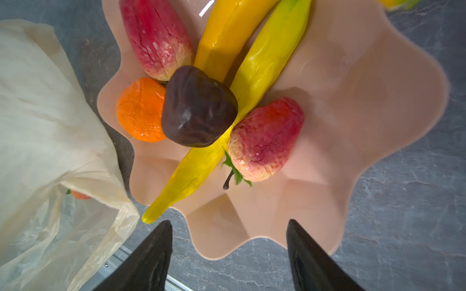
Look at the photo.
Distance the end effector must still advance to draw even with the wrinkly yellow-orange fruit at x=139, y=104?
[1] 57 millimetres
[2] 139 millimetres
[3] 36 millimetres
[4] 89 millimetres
[4]
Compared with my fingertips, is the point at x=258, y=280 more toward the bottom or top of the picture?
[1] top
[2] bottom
[2]
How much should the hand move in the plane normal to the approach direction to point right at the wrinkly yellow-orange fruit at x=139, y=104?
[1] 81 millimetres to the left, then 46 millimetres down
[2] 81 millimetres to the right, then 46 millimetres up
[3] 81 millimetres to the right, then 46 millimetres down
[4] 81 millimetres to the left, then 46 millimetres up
[4]
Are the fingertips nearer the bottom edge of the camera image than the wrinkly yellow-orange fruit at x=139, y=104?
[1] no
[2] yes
[2]
